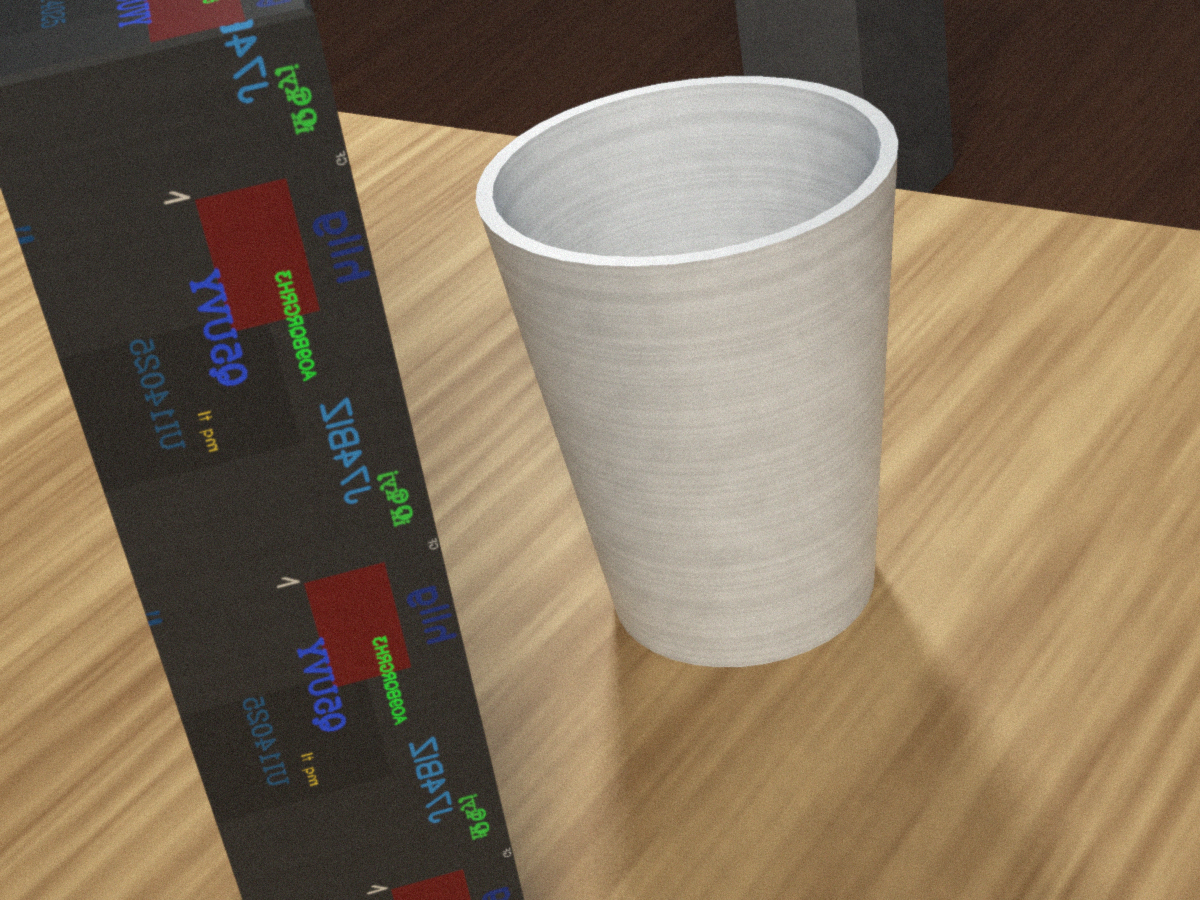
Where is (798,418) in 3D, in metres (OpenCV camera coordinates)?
(0.035, -0.006, 0.359)

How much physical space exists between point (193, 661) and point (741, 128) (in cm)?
17.8

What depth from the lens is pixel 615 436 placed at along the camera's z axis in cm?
36.4

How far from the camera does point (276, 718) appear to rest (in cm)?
27.4

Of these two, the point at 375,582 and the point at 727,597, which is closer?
the point at 375,582

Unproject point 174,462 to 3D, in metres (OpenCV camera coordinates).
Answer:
(-0.052, 0.002, 0.251)

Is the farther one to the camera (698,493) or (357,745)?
(698,493)

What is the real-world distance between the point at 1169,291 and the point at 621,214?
15.7cm

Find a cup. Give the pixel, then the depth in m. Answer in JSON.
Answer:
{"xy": [712, 350], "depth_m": 0.346}

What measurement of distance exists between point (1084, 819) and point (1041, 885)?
0.68 inches

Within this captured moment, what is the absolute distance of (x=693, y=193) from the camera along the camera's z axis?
0.404 metres

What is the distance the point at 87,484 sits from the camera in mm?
488

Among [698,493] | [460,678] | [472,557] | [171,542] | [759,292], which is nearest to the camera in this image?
[171,542]

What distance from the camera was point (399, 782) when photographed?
0.284 m

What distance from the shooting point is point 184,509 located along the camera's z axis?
0.254 meters

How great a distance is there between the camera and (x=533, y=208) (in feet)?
1.271

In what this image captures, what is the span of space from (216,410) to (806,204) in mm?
176

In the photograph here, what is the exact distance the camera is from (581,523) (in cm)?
44.3
